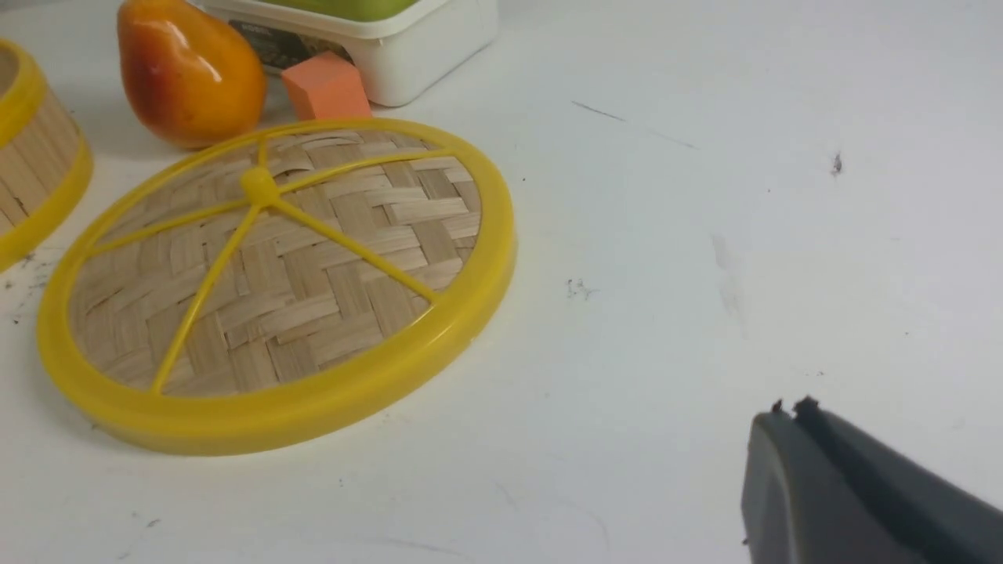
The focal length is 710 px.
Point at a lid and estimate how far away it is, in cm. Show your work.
Pixel: (274, 283)
Edges: (43, 365), (513, 208)
Size in the image = √((513 - 43)² + (365 - 208)²) = 496 px
Real size ≈ 21.4 cm
Distance from the camera = focal length × real size / size in the image = 710 × 21.4 / 496 = 30.6 cm
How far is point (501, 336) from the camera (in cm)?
30.7
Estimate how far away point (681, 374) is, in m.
0.28
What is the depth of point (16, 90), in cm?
38.6
